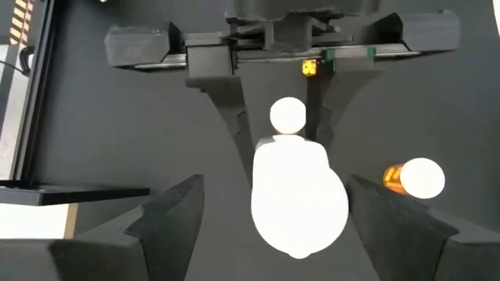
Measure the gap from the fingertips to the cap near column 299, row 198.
It's 1.6 cm.
